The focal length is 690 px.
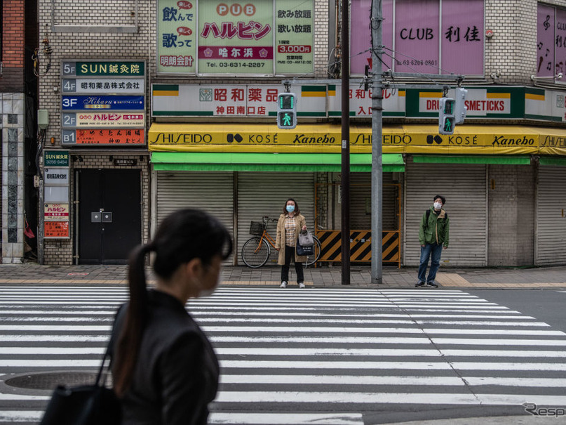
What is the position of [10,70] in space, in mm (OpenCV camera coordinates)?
(-7513, -3912, 19257)

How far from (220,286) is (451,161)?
720 centimetres

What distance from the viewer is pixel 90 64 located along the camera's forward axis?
1933 cm

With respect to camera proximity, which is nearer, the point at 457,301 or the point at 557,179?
the point at 457,301

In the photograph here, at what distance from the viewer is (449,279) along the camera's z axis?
1706cm

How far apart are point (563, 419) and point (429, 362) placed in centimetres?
216

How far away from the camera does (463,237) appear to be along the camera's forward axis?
63.4 feet

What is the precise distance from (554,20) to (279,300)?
517 inches

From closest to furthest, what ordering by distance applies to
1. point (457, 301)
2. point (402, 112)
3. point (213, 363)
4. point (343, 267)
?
point (213, 363) → point (457, 301) → point (343, 267) → point (402, 112)

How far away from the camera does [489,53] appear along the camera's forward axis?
19.4m

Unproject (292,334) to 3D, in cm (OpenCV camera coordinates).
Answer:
(13, 166, 941)

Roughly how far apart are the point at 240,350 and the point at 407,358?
2.01m

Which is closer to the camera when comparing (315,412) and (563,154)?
(315,412)

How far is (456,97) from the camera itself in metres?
15.6

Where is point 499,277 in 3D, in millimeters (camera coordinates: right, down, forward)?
(5508, 1645, 17590)

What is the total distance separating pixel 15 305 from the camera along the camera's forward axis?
11734 millimetres

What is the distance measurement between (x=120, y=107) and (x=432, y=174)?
8.84 metres

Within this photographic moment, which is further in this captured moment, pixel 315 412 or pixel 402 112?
pixel 402 112

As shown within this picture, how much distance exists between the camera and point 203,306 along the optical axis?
11.8 metres

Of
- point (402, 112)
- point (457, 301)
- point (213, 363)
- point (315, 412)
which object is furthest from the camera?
point (402, 112)

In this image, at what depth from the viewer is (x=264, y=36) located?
768 inches

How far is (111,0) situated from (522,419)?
17.0 m

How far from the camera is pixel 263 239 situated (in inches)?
749
